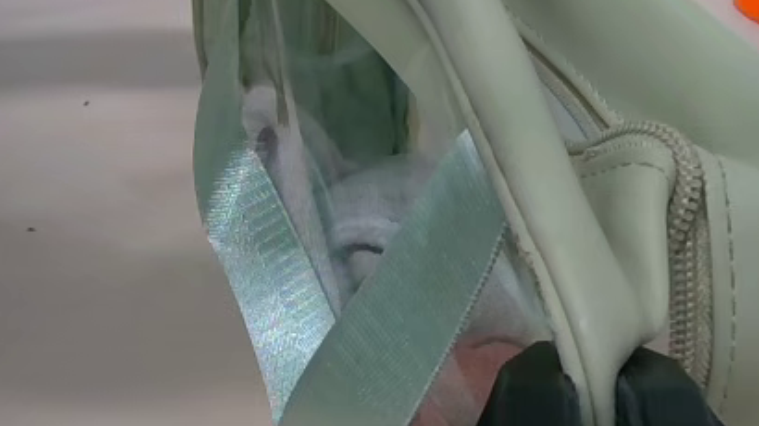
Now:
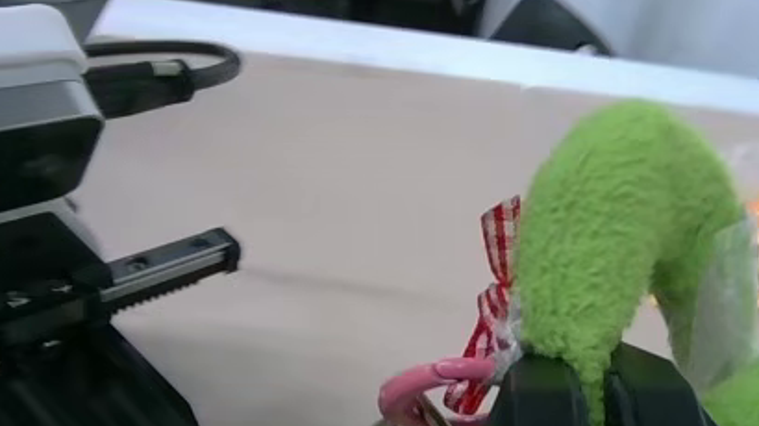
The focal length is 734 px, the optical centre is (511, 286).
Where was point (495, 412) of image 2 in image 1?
on the gripper
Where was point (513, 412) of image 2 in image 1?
on the gripper
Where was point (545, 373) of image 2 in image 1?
on the gripper
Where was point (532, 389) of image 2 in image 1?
on the gripper
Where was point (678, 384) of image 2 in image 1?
on the gripper
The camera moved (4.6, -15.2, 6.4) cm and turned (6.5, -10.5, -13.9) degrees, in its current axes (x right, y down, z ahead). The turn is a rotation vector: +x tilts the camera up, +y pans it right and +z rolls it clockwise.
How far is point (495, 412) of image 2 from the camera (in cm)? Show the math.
Same point in image 1: it moves with the camera, so can't triangulate
Estimated depth ≈ 7.9 cm
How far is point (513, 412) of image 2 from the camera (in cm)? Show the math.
Same point in image 1: it moves with the camera, so can't triangulate
Estimated depth ≈ 7.5 cm
